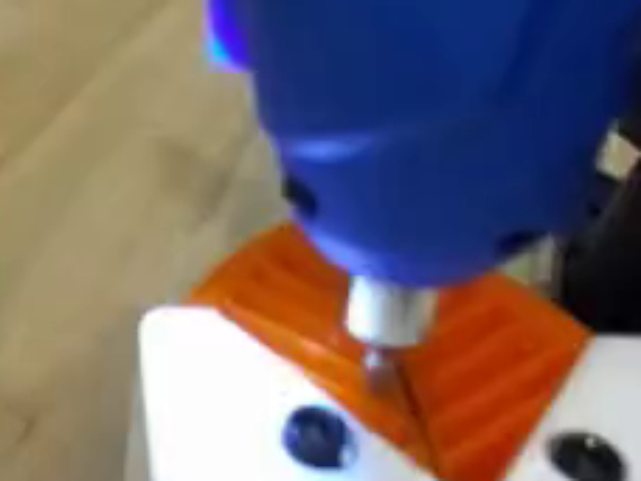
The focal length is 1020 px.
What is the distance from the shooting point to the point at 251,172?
481mm

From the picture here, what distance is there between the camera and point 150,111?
490 millimetres

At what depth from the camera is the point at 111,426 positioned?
34.7 cm

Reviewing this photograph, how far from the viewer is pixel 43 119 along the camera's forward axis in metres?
0.458

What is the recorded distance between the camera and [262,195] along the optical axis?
1.546 feet

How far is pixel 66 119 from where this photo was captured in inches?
18.27

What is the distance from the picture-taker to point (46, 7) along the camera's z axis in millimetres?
529

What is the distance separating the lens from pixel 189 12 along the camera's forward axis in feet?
1.885

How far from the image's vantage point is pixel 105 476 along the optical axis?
0.331 m
